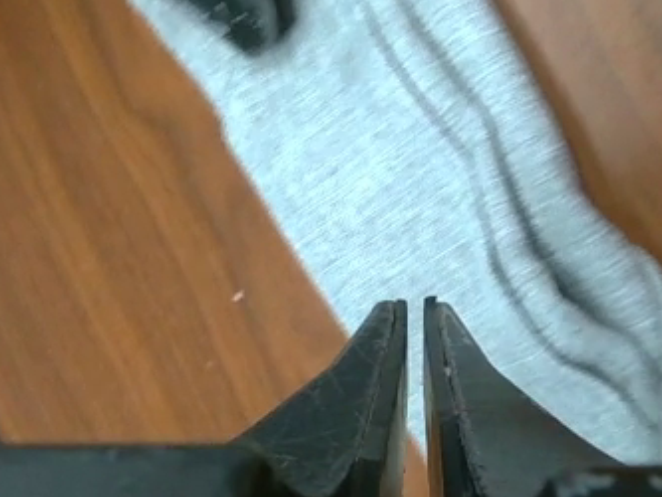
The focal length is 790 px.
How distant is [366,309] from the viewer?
23.1cm

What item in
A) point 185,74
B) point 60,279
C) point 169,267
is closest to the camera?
point 185,74

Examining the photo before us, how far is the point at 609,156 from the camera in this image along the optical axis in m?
0.202

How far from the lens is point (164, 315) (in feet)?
0.970

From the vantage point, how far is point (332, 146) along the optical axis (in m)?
0.226

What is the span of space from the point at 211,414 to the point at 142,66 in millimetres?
127

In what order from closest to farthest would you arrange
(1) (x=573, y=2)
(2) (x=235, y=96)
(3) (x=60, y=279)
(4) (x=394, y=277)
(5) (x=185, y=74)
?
1. (1) (x=573, y=2)
2. (4) (x=394, y=277)
3. (2) (x=235, y=96)
4. (5) (x=185, y=74)
5. (3) (x=60, y=279)

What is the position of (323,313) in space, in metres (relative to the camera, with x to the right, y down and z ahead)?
(-0.002, 0.021, 0.259)

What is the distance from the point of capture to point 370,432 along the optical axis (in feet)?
0.279

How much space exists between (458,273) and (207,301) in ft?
0.345

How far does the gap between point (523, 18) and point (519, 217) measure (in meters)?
0.054

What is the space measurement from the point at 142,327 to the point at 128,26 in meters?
0.109

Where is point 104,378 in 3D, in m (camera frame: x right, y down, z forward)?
(-0.088, 0.051, 0.319)

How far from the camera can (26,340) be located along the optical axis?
338 mm

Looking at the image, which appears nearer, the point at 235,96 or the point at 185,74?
the point at 235,96

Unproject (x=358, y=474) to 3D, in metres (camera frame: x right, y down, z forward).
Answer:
(0.003, 0.020, 0.068)

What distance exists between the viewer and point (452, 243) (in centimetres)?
21.3

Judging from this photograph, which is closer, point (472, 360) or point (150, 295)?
point (472, 360)

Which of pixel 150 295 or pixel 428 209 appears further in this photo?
pixel 150 295

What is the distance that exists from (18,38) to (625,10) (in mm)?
223

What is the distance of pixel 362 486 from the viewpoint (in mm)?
64

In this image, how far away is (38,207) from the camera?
31.8 centimetres
